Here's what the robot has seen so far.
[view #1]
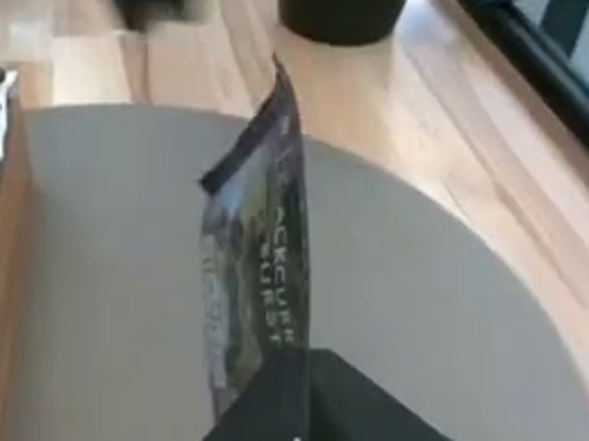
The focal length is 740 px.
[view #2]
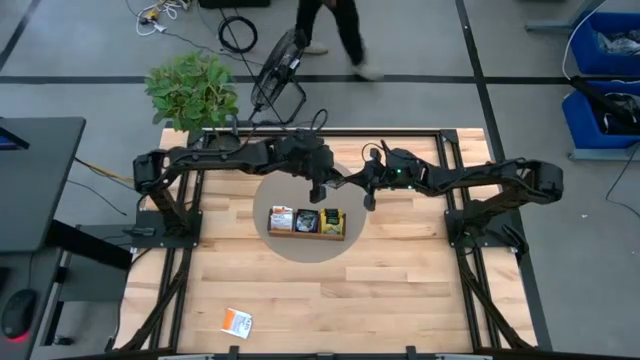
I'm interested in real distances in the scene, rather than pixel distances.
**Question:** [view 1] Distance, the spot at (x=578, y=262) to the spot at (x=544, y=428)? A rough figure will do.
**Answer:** I'd say 10 centimeters.

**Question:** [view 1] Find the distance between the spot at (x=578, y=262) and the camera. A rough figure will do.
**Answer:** That's 36 centimeters.

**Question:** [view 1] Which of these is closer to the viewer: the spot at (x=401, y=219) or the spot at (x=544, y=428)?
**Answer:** The closer one is the spot at (x=544, y=428).

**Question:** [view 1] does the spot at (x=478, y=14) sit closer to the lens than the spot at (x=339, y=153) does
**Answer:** no

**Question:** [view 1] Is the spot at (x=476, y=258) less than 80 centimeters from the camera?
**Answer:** yes

